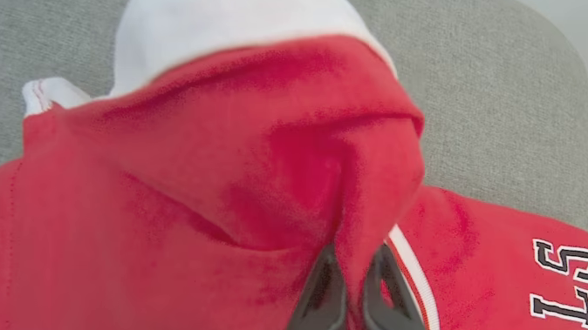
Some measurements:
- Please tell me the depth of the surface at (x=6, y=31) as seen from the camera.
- 0.227 meters
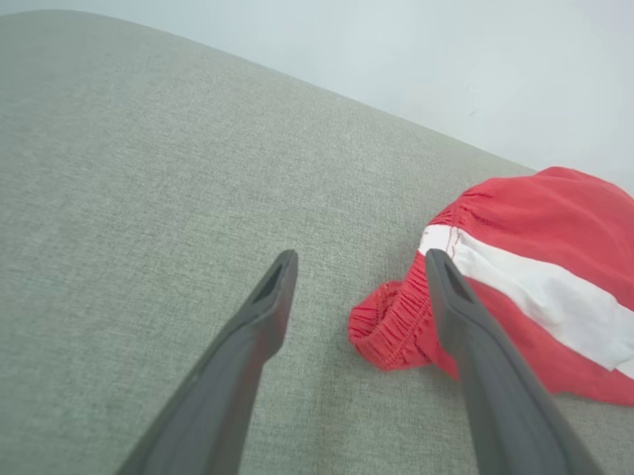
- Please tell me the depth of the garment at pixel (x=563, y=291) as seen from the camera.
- 0.141 meters
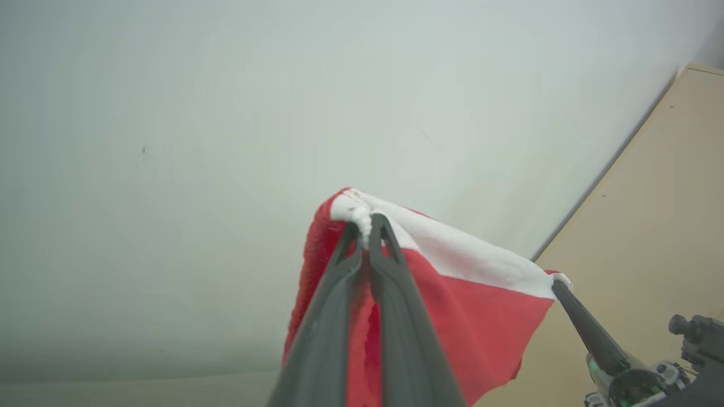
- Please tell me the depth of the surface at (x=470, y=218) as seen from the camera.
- 0.633 meters
